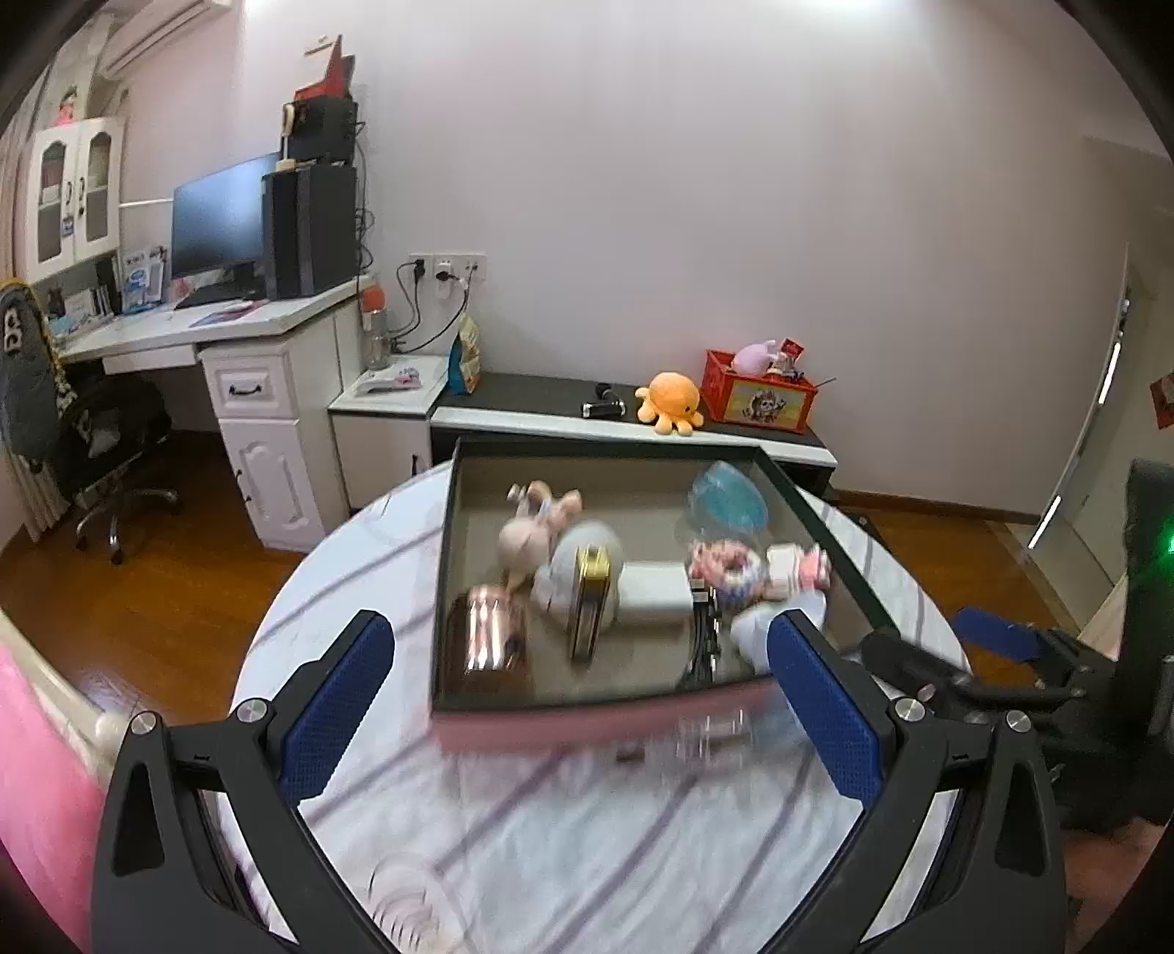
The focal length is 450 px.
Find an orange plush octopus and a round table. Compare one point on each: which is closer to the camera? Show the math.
Orange plush octopus: at (670, 402), depth ≈ 118.7 cm
Round table: at (514, 845), depth ≈ 16.5 cm
Depths: 16.5 < 118.7
Answer: round table
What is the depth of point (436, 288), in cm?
127.2
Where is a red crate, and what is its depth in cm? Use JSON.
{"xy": [760, 397], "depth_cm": 125.7}
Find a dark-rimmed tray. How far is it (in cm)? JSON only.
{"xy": [445, 558], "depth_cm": 26.3}
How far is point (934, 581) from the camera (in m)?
1.36
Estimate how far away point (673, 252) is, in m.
1.23
